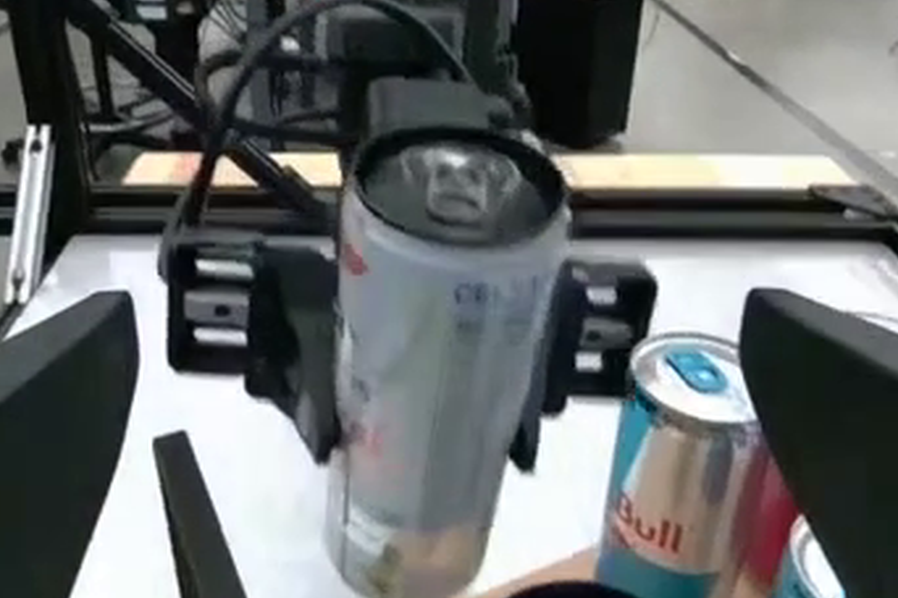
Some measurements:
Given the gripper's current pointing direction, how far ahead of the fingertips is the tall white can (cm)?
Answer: Approximately 8.9 cm.
